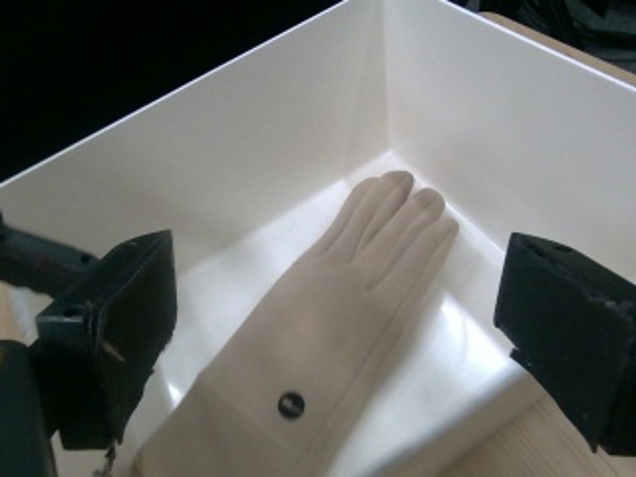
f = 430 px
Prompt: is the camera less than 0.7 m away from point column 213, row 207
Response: Yes

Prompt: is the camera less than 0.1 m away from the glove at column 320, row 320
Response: No

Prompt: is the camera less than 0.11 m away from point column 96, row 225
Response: No

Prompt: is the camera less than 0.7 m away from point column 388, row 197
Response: Yes

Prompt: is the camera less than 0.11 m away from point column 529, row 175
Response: No

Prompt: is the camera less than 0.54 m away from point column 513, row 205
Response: Yes

